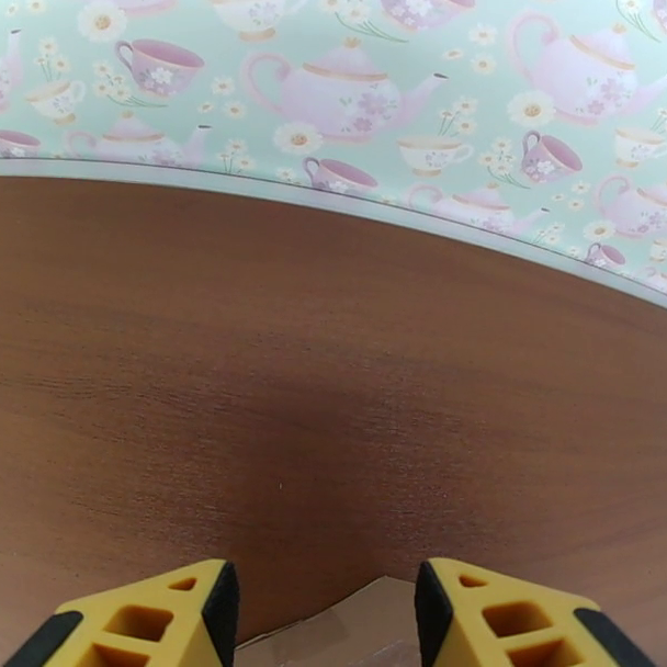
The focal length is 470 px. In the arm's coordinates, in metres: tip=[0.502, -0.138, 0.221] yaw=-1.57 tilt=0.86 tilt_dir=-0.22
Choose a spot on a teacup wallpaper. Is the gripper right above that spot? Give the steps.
Teacup wallpaper: pixel (614, 135)
Spot straight below the gripper: (253, 530)
Gap right in the image ≈ 0.254 m
Gap up in the image ≈ 0.280 m
Image right, in the arm's axes = (cos(yaw), sin(yaw)) = (cos(-1.57), sin(-1.57)) = (0.001, -1.000)
Image up, in the arm's axes = (-sin(yaw), cos(yaw)) = (1.000, 0.001)
Move = gap right × image right + gap up × image up = 0.254 × (0.001, -1.000) + 0.280 × (1.000, 0.001) = (0.280, -0.254) m
New position = tip + move = (0.502, -0.138) + (0.280, -0.254) = (0.782, -0.392) m
Length of the move = √(0.280² + (-0.254)²) = 0.378 m
Lined up (within 0.02 m)? 0.378 ≥ 0.02, so no
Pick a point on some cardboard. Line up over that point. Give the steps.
Cardboard: pixel (368, 631)
Spot straight below the gripper: (253, 530)
Gap right in the image ≈ 0.078 m
Gap up in the image ≈ -0.075 m
Image right, in the arm's axes = (cos(yaw), sin(yaw)) = (cos(-1.57), sin(-1.57)) = (0.001, -1.000)
Image up, in the arm's axes = (-sin(yaw), cos(yaw)) = (1.000, 0.001)
Move = gap right × image right + gap up × image up = 0.078 × (0.001, -1.000) + (-0.075) × (1.000, 0.001) = (-0.075, -0.078) m
New position = tip + move = (0.502, -0.138) + (-0.075, -0.078) = (0.427, -0.216) m
Length of the move = √((-0.075)² + (-0.078)²) = 0.108 m
Already lined up (within 0.02 m)? 0.108 ≥ 0.02, so no
